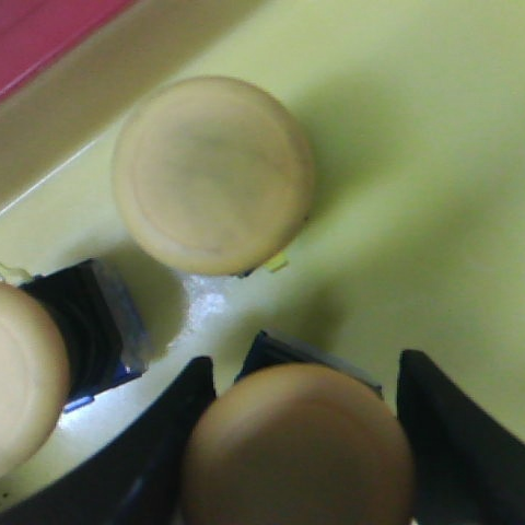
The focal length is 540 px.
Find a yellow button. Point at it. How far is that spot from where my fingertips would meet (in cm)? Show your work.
Where the fingertips would meet: pixel (319, 397), depth ≈ 11.7 cm
Yellow button: pixel (13, 358), depth ≈ 9.9 cm
Ahead = object depth − fingertip depth = 9.9 − 11.7 = -1.8 cm
Right of the fingertips ≈ -5.6 cm
Down from the fingertips ≈ -1.2 cm
Total distance = √(ahead² + right² + down²) = √((-1.8)² + (-5.6)² + (-1.2)²) = 6.0 cm
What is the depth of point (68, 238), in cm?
17.3
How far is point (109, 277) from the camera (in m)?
0.164
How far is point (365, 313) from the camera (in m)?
0.177
